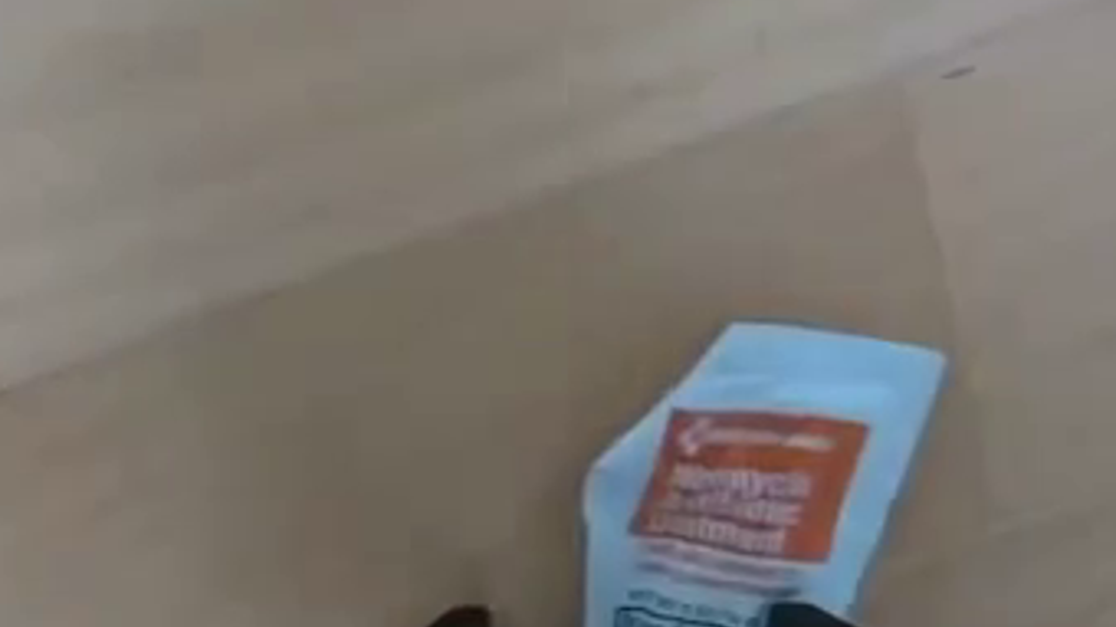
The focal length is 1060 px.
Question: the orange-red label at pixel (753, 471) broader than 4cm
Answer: nope

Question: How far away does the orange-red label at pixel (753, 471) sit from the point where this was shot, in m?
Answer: 0.104m

